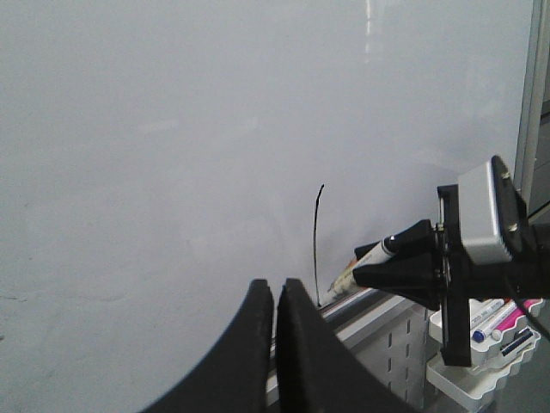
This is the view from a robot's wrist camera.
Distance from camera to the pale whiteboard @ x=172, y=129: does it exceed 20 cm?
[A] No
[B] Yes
B
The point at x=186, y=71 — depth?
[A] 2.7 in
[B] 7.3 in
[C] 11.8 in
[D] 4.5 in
C
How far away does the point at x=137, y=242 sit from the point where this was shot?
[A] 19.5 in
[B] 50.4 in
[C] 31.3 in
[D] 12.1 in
D
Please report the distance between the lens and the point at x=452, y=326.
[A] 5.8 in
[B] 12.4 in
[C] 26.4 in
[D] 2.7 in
B
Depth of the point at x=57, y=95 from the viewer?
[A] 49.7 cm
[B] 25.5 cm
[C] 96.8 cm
B
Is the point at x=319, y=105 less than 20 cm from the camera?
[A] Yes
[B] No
B
